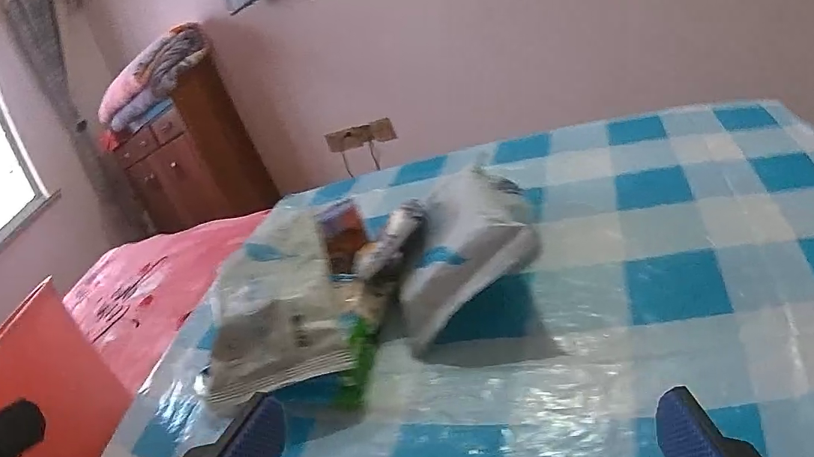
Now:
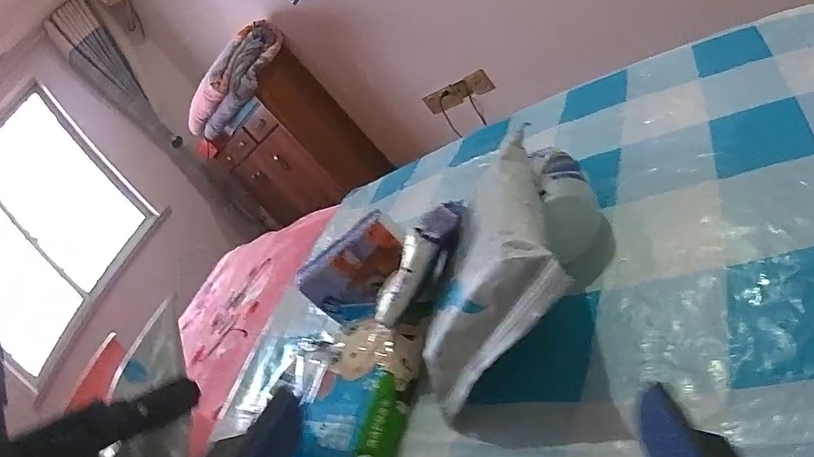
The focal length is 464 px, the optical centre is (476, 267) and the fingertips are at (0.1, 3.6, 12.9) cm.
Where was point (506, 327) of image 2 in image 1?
[482, 273]
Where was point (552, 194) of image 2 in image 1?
[507, 201]
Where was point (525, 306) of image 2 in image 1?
[501, 258]
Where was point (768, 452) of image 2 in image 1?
[659, 357]
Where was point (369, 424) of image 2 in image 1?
[348, 352]
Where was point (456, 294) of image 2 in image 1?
[439, 253]
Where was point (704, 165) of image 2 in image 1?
[609, 202]
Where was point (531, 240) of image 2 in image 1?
[506, 218]
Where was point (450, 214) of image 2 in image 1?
[420, 207]
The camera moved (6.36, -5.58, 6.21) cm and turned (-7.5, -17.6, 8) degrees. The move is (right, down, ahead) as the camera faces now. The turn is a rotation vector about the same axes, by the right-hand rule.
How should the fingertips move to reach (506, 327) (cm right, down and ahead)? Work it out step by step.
Match in image 1: (482, 273)
Lens distortion: small
Without the rotation = (482, 273) rotated by (7.5, 17.6, -8) degrees = (627, 199)
Parallax in y = 199 − 327 = -128 px
Pixels from centre = 199 − 267 = -68 px
Depth = (focal length × move down − pixels from centre × move ahead) / parallax = (464 × (-5.58) − (-68) × 6.21) / (-128) = (-2589.12 − (-422.28)) / (-128) = -2166.84 / (-128) = 16.9 cm
Right of the camera = (x − centre x) × depth / focal length = (506 − 476) × 16.9 / 464 = 1.1 cm
Down from the camera = (y − centre y) × depth / focal length = (327 − 267) × 16.9 / 464 = 2.2 cm
From the fingertips = (right, down, depth) − fingertips = (1.1, 2.2, 16.9) − (0.1, 3.6, 12.9) = (1.0, -1.4, 4.0) cm
Between the fingers? no
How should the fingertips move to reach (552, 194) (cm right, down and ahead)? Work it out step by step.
Match in image 1: (507, 201)
Lens distortion: small
Without the rotation = (507, 201) rotated by (7.5, 17.6, -8) degrees = (646, 116)
Parallax in x = 646 − 552 = 94 px
Pixels from centre = 646 − 476 = 170 px
Depth = (focal length × move right − pixels from centre × move ahead) / parallax = (464 × 6.36 − 170 × 6.21) / 94 = (2951.04 − 1055.7) / 94 = 1895.34 / 94 = 20.2 cm
Right of the camera = (x − centre x) × depth / focal length = (552 − 476) × 20.2 / 464 = 3.3 cm
Down from the camera = (y − centre y) × depth / focal length = (194 − 267) × 20.2 / 464 = -3.2 cm
From the fingertips = (right, down, depth) − fingertips = (3.3, -3.2, 20.2) − (0.1, 3.6, 12.9) = (3.2, -6.8, 7.3) cm
Between the fingers? no
